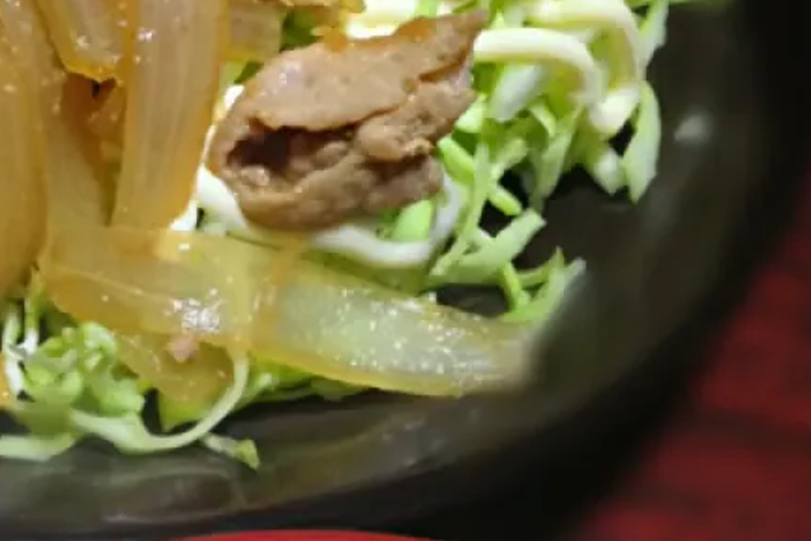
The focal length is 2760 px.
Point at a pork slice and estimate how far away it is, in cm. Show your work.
Position in the image: (347, 126)
Opposite edges: (231, 190), (484, 23)
Size in pixels = sqrt((484 - 231)**2 + (190 - 23)**2) = 303 px
Real size ~ 3.0 cm
Distance from the camera = focal length * real size / size in pixels = 2760 * 3.0 / 303 = 27.3 cm
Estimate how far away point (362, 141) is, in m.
0.275
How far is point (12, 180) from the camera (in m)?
0.270
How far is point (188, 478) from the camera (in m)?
0.264
